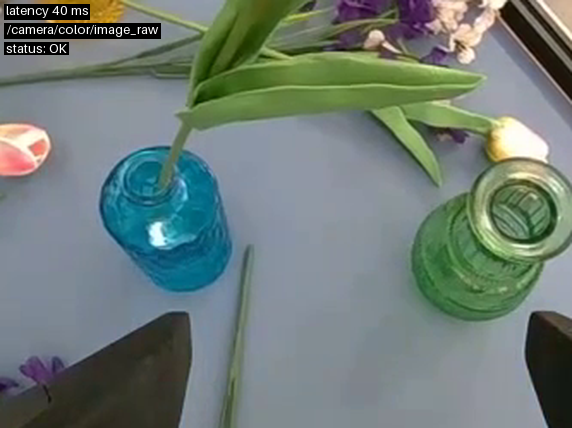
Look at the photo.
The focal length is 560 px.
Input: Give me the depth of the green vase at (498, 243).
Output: 24.7 cm.
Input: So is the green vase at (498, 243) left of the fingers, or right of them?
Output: Right.
